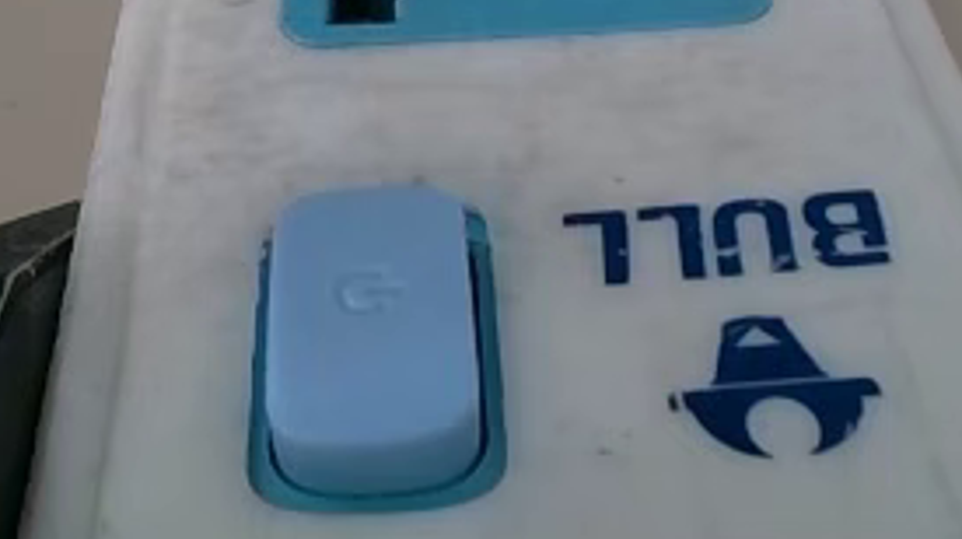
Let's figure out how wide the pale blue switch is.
The pale blue switch: about 11 mm.
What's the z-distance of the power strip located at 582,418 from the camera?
Around 69 mm.
